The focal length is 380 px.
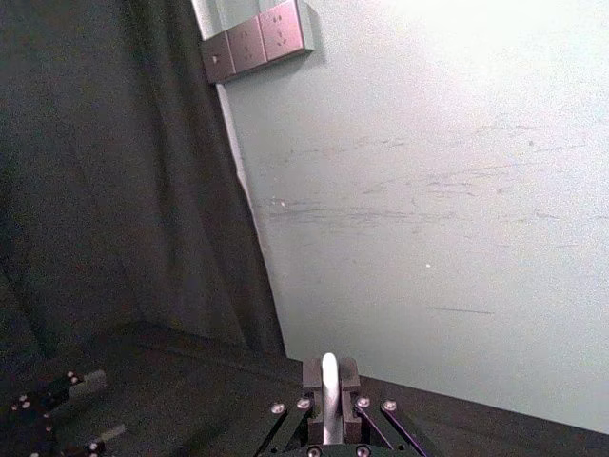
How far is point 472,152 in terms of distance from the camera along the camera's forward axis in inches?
24.19

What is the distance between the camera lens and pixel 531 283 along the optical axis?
626 millimetres

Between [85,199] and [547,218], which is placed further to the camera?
[85,199]

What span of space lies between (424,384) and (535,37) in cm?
66.8

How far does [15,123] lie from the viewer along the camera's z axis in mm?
655

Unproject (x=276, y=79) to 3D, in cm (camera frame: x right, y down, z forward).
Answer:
(-5.7, -31.0, 77.4)

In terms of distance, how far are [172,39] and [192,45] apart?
41 millimetres

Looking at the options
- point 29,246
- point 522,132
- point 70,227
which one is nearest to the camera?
point 522,132

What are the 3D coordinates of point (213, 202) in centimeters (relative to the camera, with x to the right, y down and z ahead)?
(-21.1, -6.3, 87.4)

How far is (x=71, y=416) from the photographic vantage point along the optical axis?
1.768 feet

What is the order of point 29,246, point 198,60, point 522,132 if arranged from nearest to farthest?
point 522,132 → point 29,246 → point 198,60

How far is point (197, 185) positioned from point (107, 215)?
0.651 feet

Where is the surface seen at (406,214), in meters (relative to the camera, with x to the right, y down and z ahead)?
(0.194, -0.028, 0.709)

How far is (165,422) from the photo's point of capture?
487 millimetres

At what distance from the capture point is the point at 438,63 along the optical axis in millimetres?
601

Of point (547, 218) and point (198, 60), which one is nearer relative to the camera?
point (547, 218)

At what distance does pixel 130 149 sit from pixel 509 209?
0.729 metres

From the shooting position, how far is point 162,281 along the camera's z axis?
855 millimetres

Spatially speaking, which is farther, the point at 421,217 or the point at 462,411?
the point at 421,217

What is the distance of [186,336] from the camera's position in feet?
2.293

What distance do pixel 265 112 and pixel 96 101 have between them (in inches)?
13.19

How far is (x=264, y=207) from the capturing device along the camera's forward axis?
0.903 m

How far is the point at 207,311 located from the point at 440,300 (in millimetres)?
536
